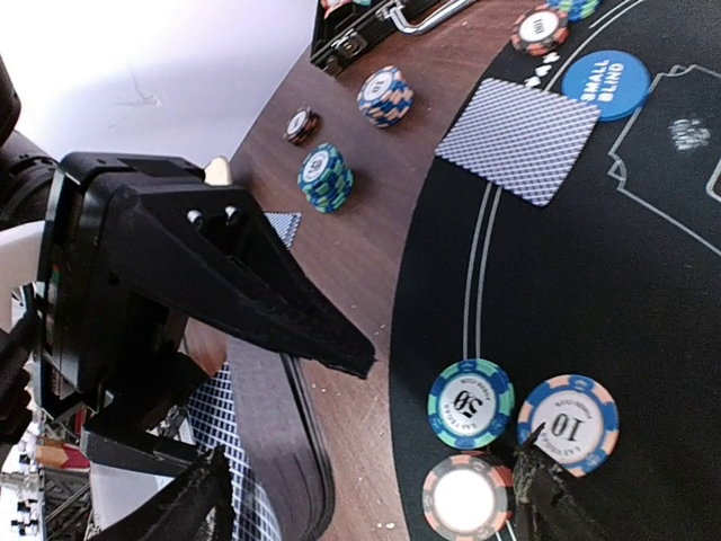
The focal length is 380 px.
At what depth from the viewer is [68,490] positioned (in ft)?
7.525

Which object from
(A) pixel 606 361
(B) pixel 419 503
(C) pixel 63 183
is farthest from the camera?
(B) pixel 419 503

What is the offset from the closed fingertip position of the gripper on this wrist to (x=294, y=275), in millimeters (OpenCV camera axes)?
(-24, -52, 28)

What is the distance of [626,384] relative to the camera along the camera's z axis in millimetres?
118

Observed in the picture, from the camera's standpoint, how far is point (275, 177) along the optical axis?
372 millimetres

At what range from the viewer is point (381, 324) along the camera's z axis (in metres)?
0.216

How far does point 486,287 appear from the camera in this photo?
176mm

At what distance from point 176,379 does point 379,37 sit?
336 millimetres

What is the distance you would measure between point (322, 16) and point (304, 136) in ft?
0.558

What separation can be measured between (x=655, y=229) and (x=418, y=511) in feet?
0.543

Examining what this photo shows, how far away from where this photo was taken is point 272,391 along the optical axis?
0.078 m

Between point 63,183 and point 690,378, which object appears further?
point 690,378

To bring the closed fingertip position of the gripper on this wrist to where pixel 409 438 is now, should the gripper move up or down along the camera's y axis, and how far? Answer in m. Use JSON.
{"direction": "down", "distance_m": 0.030}

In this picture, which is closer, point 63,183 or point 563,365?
point 63,183

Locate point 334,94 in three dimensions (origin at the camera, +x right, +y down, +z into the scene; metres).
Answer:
(-0.031, -0.171, 0.351)

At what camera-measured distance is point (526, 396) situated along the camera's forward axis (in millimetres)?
145

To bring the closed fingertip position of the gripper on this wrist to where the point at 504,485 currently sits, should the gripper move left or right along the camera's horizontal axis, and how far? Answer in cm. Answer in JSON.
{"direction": "right", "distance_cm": 5.2}

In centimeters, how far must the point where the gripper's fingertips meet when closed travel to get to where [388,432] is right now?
10.1

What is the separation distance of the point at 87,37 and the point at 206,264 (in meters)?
0.518

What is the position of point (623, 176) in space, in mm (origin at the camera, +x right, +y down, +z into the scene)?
(116, -41, 142)

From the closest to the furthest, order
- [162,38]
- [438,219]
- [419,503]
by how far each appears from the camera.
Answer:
[419,503], [438,219], [162,38]

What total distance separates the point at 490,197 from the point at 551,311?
0.228 ft

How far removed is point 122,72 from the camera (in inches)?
15.75

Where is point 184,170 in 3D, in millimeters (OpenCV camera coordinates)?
(-63, -34, 120)

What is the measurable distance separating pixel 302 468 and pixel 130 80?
0.551 metres

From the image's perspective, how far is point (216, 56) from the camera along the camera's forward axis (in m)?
0.455

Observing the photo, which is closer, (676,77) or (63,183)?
(63,183)
